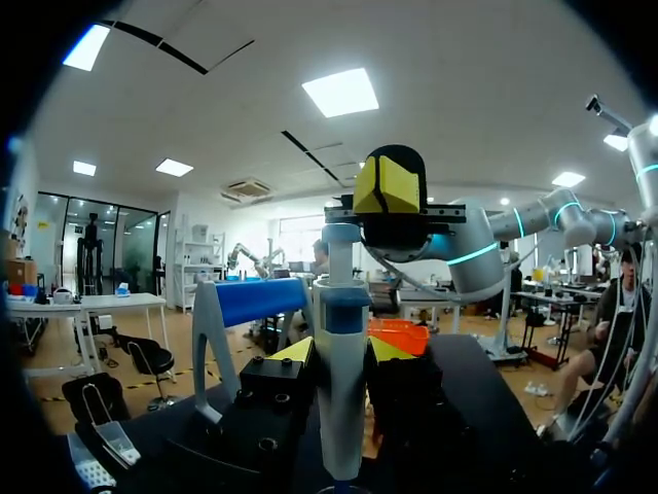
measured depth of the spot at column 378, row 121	82.7 inches.
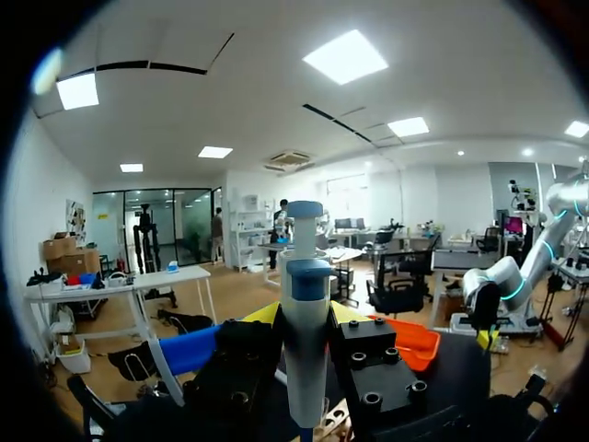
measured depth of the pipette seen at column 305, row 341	3.4 inches.
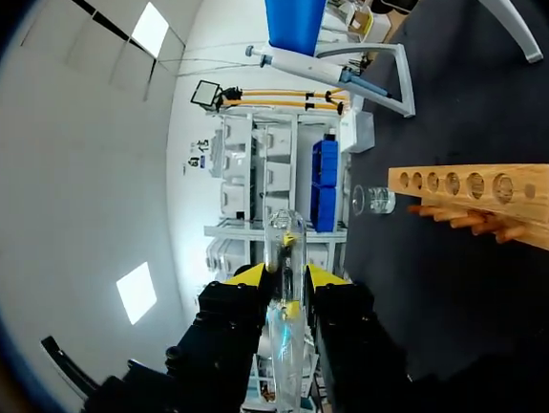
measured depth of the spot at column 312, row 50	8.5 inches.
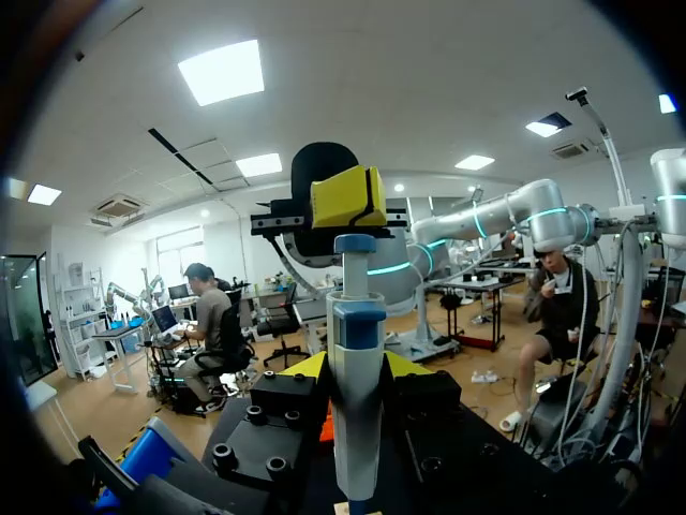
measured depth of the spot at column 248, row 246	191.4 inches.
